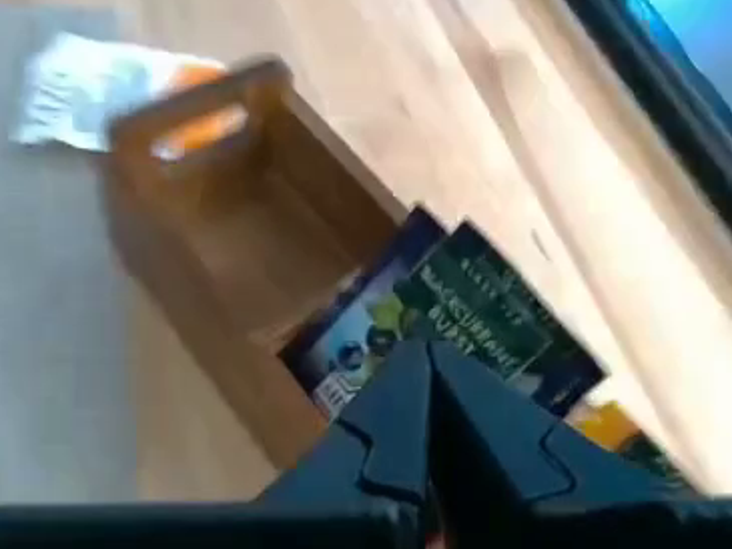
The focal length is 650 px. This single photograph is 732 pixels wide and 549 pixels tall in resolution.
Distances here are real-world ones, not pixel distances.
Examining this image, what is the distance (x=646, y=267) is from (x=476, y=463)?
26.4cm

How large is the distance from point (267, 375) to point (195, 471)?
52 millimetres

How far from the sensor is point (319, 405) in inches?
7.82

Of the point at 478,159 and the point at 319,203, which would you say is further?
the point at 478,159

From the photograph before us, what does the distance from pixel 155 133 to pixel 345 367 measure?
3.84 inches

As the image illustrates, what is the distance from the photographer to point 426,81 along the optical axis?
341 millimetres

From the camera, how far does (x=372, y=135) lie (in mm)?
313

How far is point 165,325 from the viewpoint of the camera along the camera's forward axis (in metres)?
0.240

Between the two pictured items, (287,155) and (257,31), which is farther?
(257,31)

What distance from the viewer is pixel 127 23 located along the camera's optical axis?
31.6cm

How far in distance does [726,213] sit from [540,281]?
121 millimetres

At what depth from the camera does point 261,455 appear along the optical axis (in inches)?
8.83

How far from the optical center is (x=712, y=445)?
0.265 metres

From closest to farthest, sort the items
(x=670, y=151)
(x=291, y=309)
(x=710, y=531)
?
(x=710, y=531)
(x=291, y=309)
(x=670, y=151)

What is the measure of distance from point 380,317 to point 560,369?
0.181 feet

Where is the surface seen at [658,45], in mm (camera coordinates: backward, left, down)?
(-376, -172, -135)

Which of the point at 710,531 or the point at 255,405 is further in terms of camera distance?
the point at 255,405

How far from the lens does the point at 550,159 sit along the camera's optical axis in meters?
0.331

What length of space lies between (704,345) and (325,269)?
173 mm

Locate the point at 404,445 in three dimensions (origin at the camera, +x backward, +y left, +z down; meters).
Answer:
(-0.069, -0.004, 0.018)

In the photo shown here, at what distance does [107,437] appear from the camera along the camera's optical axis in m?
0.216

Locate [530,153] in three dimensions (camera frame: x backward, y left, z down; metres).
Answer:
(-0.330, -0.084, -0.062)

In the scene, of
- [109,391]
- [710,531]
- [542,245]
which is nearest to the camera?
[710,531]
